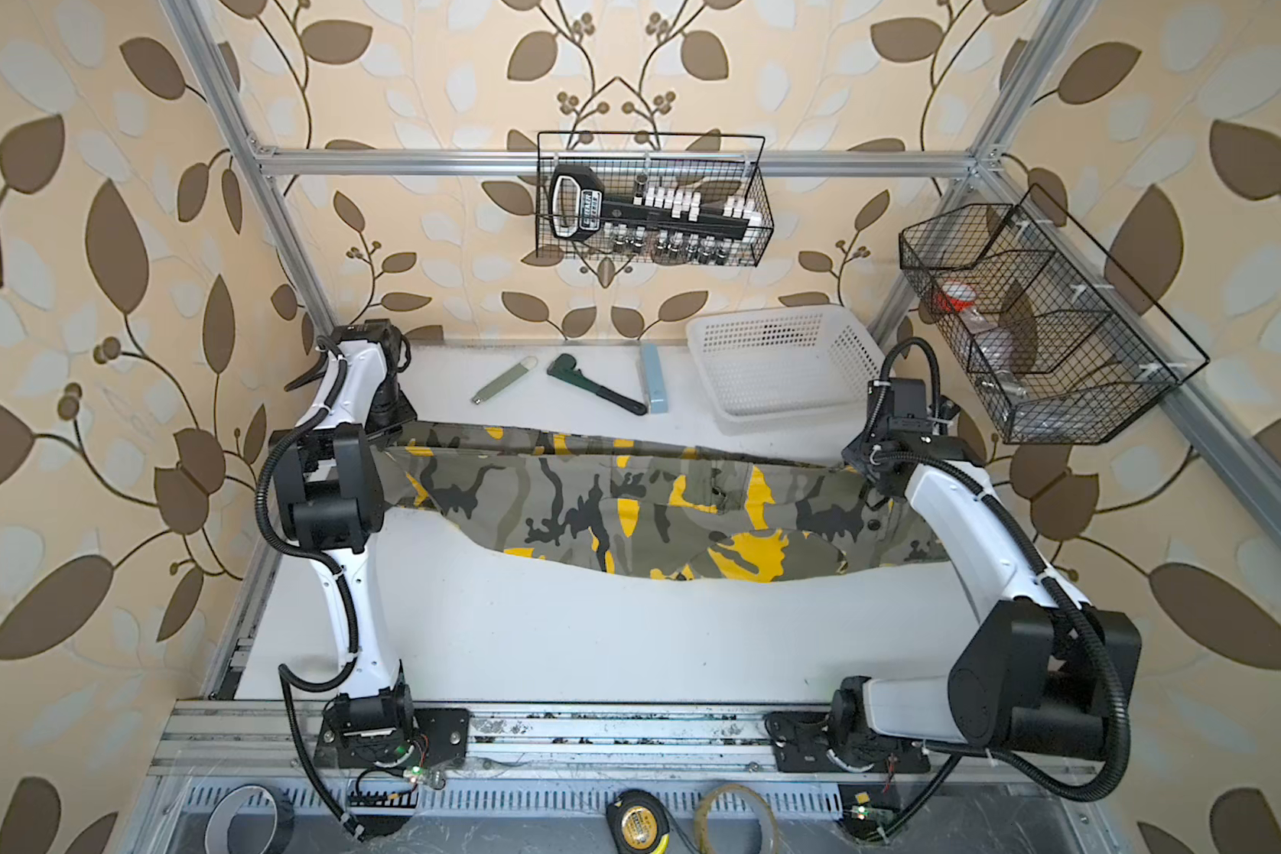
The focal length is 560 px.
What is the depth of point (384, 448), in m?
0.922
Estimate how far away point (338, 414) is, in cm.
61.1
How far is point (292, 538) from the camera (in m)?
0.593
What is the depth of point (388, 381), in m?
0.811
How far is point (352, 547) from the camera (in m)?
0.601
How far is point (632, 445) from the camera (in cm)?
105.7
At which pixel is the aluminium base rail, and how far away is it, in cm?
(190, 742), 76.5 cm
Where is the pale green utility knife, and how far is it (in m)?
(502, 381), 1.164 m
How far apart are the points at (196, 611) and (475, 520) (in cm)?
41.9
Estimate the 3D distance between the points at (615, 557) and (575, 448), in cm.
23.2
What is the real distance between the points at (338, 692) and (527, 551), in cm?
34.9
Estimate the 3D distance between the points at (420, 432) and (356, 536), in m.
0.501
